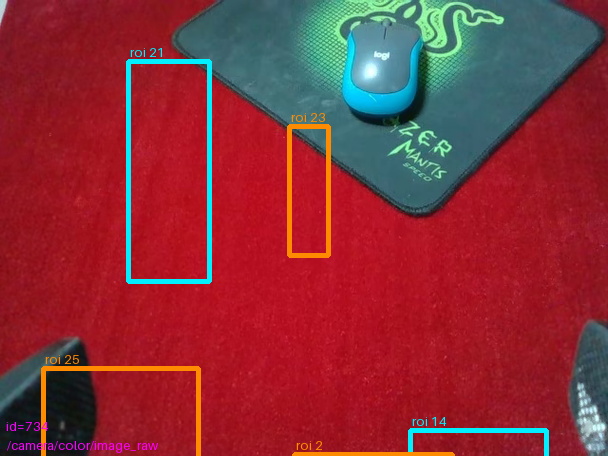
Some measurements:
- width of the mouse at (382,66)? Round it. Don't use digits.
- Two inches.
